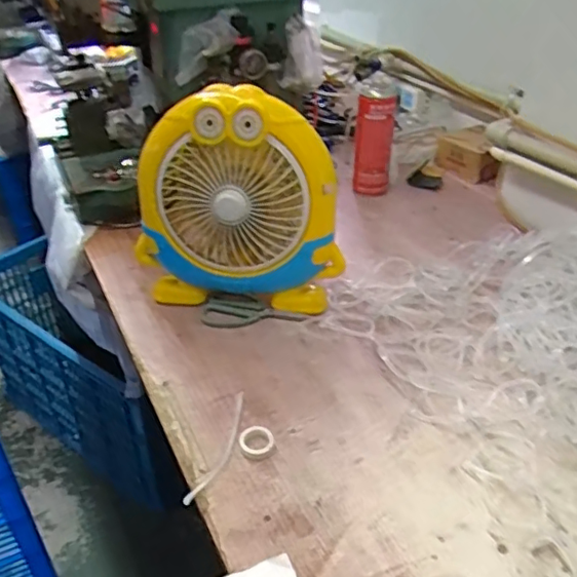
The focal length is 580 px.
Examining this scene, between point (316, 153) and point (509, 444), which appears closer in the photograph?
point (509, 444)

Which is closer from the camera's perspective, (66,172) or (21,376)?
(66,172)

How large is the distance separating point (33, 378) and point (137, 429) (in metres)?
0.409

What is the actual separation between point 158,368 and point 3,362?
3.330 feet

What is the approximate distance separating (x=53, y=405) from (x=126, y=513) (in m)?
0.352

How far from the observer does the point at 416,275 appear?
0.773m

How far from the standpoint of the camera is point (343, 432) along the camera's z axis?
0.611 metres

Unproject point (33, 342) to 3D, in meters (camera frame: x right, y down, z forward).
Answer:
(-0.578, 0.122, 1.323)

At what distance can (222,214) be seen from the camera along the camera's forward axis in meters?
0.713

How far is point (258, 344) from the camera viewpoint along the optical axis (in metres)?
0.719

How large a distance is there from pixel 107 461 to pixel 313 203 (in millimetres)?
1011

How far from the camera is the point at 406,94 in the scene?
4.517ft

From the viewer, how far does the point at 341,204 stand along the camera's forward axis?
41.22 inches

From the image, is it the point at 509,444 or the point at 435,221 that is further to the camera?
the point at 435,221

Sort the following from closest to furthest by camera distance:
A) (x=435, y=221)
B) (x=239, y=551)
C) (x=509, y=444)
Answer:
(x=239, y=551) → (x=509, y=444) → (x=435, y=221)

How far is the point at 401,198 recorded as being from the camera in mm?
1074

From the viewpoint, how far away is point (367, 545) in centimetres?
50.9

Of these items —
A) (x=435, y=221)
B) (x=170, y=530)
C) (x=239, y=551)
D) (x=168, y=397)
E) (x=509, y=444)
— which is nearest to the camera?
(x=239, y=551)

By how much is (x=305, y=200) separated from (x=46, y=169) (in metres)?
0.746

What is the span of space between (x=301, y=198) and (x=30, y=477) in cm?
114.6

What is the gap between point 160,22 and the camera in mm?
920

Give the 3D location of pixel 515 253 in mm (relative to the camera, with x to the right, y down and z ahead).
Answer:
(292, -46, 750)

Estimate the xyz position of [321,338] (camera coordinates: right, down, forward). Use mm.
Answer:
(41, 62, 723)
